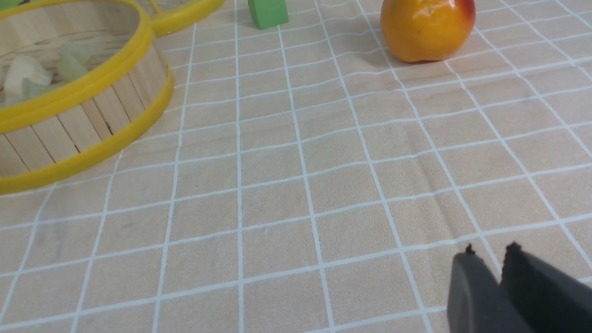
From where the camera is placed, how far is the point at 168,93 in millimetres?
421

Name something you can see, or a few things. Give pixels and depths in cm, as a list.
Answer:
- steamer (61, 125): 33.8 cm

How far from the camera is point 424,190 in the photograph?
29.5 cm

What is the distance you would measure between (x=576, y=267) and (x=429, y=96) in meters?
0.180

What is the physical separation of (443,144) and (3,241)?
12.59 inches

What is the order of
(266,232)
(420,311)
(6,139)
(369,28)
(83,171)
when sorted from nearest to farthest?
(420,311)
(266,232)
(6,139)
(83,171)
(369,28)

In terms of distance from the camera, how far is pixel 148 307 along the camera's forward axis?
263 mm

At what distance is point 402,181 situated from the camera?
11.99 inches

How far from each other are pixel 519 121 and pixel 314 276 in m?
0.197

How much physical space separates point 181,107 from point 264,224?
0.569 feet

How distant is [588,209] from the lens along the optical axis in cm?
26.3

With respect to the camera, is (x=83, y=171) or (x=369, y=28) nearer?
(x=83, y=171)

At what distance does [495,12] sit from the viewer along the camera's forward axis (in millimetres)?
459

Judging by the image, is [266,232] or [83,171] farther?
[83,171]

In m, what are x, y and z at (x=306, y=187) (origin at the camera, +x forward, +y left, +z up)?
(0.315, -0.008, -0.015)

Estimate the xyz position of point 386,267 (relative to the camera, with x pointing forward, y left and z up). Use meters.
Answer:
(0.256, -0.052, -0.059)

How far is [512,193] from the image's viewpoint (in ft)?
0.926

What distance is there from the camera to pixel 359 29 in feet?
1.565
